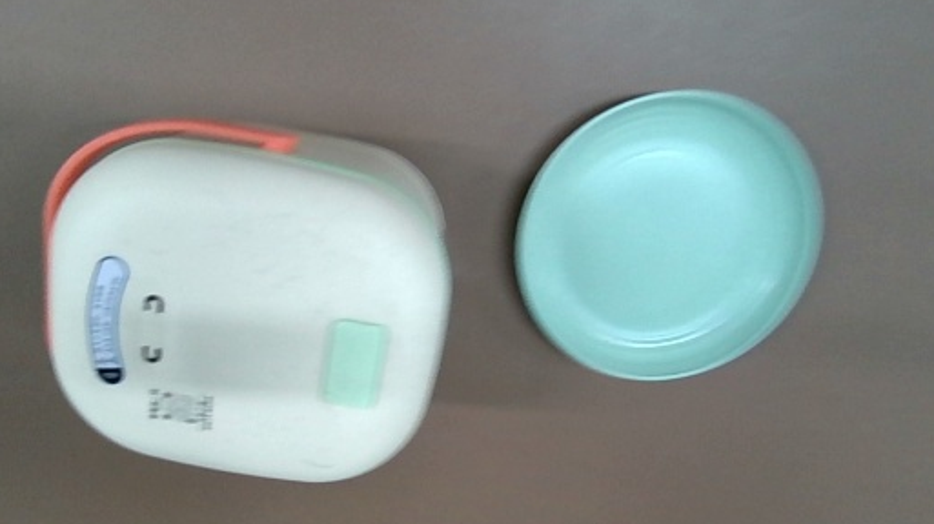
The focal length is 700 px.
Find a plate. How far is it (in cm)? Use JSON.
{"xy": [670, 237], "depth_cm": 48.8}
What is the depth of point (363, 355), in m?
0.33
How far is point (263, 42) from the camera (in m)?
0.45
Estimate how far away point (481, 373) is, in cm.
53.3
